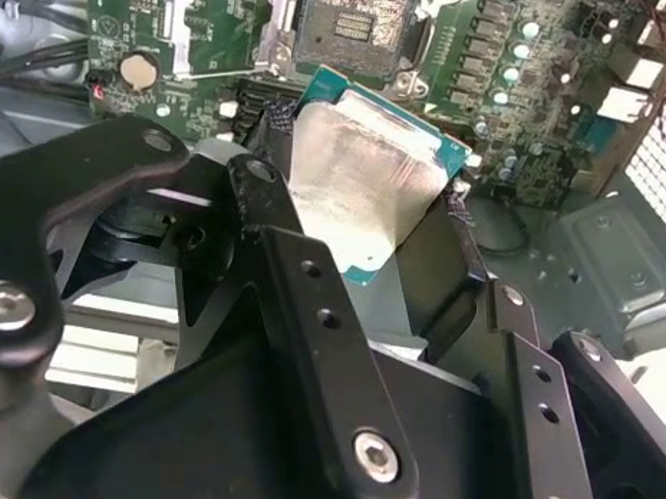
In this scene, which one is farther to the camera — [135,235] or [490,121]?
[490,121]

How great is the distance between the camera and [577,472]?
0.255 ft

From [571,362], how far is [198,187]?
7.8cm

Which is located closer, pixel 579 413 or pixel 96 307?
pixel 579 413

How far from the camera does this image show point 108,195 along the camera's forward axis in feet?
0.281

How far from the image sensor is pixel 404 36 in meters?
0.303

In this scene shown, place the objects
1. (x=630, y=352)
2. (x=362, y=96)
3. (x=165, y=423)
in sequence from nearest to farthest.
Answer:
(x=165, y=423)
(x=362, y=96)
(x=630, y=352)

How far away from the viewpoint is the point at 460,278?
4.98 inches

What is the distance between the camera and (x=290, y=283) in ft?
0.266

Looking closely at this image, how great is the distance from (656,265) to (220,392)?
0.851 feet

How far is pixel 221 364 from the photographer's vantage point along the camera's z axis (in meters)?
0.074

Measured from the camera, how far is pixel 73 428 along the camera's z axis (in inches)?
2.44

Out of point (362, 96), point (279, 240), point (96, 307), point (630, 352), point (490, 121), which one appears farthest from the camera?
point (490, 121)

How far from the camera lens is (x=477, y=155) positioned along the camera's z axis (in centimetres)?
33.5

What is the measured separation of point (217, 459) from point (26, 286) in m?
0.029

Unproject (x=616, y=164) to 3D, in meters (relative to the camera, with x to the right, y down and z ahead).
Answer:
(0.161, -0.049, 0.323)

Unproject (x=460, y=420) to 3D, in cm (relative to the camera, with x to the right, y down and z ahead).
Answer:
(1.8, 2.5, 8.4)

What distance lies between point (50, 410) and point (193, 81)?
0.287m

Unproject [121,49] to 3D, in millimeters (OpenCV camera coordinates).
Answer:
(-119, -113, 310)

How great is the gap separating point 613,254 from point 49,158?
276 millimetres

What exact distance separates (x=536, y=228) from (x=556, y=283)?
0.166 ft

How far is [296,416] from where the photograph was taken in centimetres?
6.8

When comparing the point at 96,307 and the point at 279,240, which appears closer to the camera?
the point at 279,240
